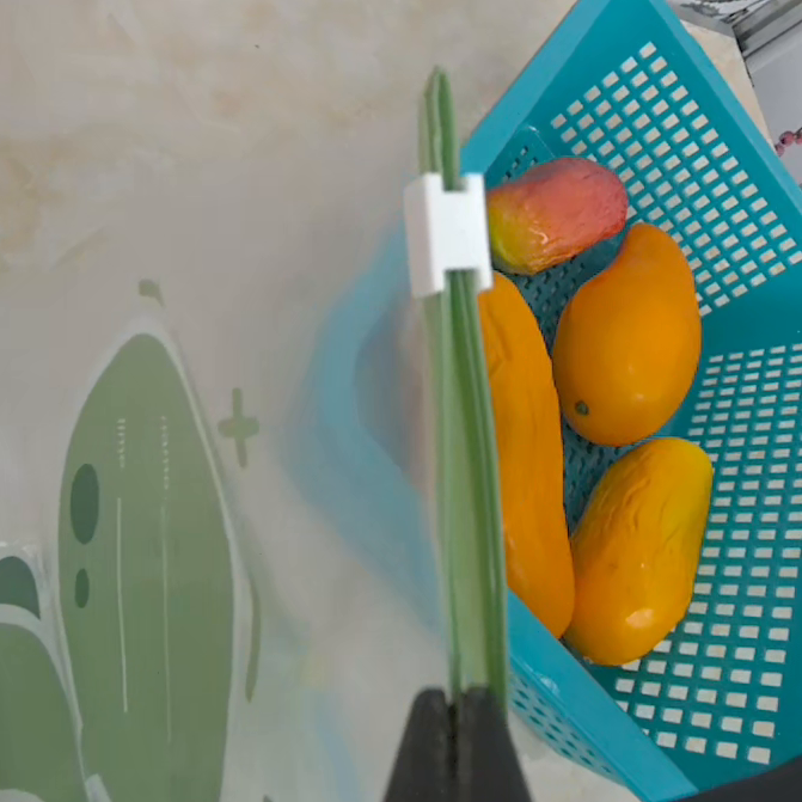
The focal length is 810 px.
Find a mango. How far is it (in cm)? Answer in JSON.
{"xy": [561, 208], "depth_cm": 43.3}
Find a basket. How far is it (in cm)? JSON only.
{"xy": [680, 722], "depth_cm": 35.7}
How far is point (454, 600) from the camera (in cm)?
9.3
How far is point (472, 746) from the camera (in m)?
0.083
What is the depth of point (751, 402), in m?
0.494
